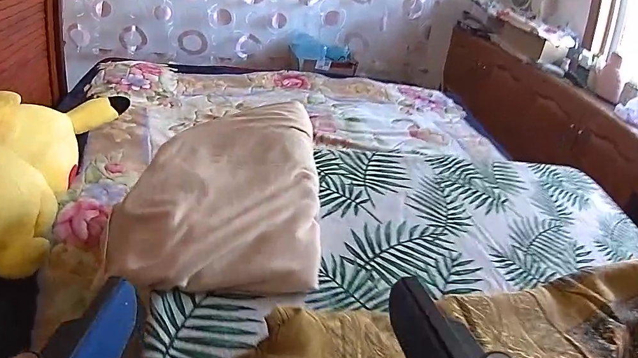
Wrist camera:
### For someone behind the camera facing the same way, is the beige pillow at 219,213 on their left-hand side? Return JSON.
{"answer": "yes"}

### If you ran np.flipud on the photo, which side would the beige pillow at 219,213 appear on, left or right? Return JSON.
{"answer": "left"}

